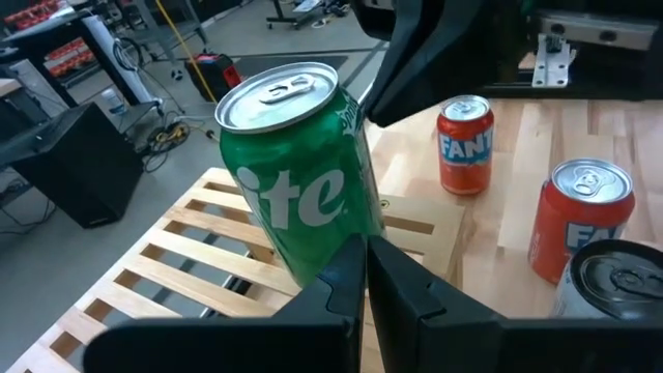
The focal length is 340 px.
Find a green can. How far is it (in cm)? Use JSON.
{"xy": [295, 154], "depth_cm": 12.7}
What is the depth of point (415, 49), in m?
0.18
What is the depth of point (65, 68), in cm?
338.9
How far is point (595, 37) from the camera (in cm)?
14.3
